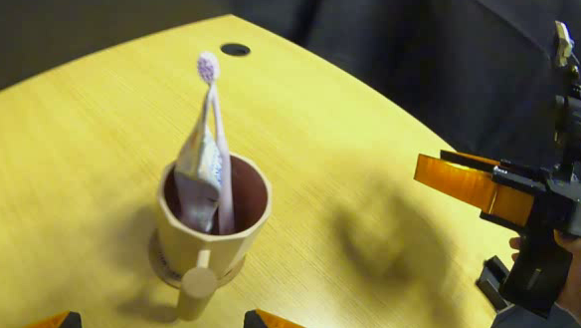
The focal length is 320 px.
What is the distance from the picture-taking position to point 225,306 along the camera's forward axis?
0.21 m

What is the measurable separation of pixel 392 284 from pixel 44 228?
32.4 cm

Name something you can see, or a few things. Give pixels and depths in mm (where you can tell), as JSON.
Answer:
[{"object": "round coaster", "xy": [165, 274], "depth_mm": 218}, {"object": "cup", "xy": [211, 232]}]

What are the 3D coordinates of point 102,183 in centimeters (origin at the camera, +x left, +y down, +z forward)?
(17.0, 2.0, 25.4)

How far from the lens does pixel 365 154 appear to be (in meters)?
0.37

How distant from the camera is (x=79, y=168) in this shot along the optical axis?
25.5 centimetres

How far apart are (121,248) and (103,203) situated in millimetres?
53

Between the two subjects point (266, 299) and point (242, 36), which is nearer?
point (266, 299)

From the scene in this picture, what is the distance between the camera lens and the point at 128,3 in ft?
1.18

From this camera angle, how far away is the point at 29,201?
8.41 inches

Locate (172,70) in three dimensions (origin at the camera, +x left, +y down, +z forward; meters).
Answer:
(0.151, -0.147, 0.394)

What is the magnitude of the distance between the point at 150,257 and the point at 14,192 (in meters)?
0.15

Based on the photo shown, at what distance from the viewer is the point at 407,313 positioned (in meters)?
0.26

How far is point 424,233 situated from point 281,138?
20.2 cm

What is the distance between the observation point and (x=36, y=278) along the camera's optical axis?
0.577ft

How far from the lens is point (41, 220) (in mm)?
208

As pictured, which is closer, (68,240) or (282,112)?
(68,240)
